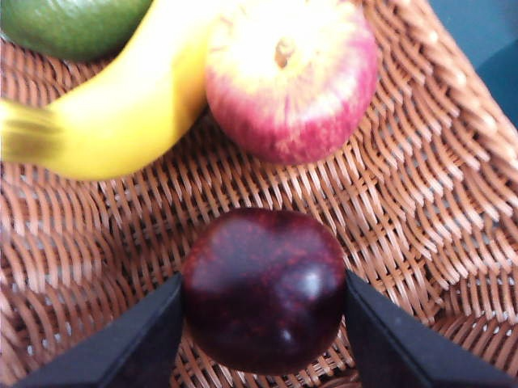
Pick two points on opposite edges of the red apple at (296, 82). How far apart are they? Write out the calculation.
Physical size ≈ 6.3 cm
Edge pixels: (206, 82), (375, 82)
Apparent size = 375 − 206 = 169 px
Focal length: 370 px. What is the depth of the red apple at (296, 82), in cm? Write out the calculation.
Distance = focal length × physical size / apparent size = 370 × 6.3 / 169 = 13.8 cm
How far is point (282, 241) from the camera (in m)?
0.11
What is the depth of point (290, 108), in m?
0.13
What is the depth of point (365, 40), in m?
0.13
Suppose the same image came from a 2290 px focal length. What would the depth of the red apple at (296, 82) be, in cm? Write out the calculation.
Distance = focal length × physical size / apparent size = 2290 × 6.3 / 169 = 85.4 cm
